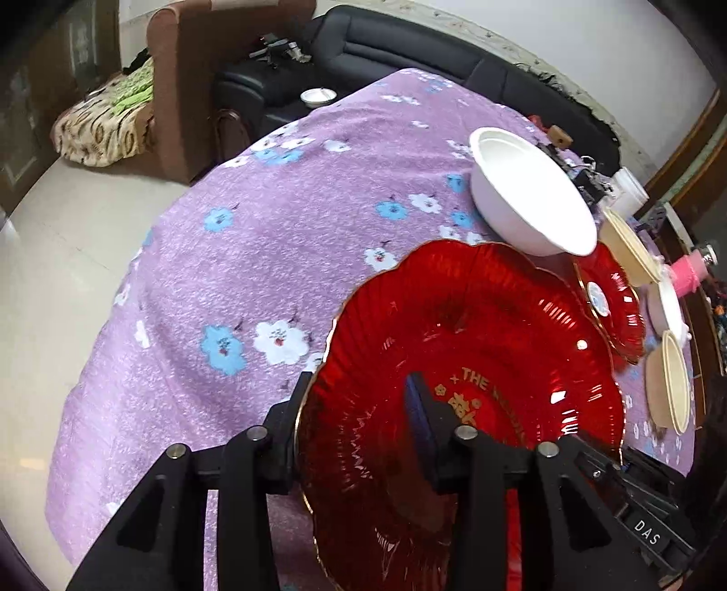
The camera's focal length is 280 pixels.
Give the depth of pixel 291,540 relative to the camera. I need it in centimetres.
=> Approximately 8.8 centimetres
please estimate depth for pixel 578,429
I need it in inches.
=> Approximately 5.0 inches
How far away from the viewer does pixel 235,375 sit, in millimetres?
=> Approximately 118 millimetres
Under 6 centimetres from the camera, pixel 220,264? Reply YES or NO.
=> NO
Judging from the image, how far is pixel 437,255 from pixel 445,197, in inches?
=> Approximately 4.6 inches
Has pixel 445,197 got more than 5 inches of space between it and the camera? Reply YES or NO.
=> YES
